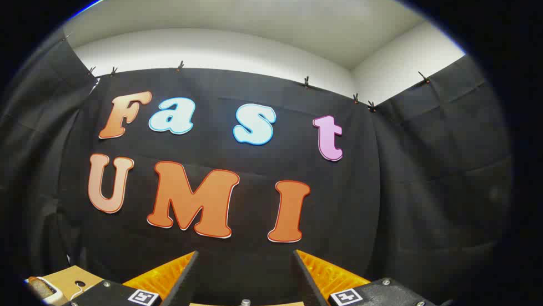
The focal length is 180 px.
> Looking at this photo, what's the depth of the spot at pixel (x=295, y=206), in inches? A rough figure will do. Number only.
30
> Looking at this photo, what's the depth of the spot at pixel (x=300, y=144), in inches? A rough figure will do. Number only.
36
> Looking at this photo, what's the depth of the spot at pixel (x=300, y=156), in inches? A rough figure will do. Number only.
35
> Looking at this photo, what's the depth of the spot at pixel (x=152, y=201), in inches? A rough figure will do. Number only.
24
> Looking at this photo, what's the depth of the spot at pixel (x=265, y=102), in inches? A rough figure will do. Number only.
38
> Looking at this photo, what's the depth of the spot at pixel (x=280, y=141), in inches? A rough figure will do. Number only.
35
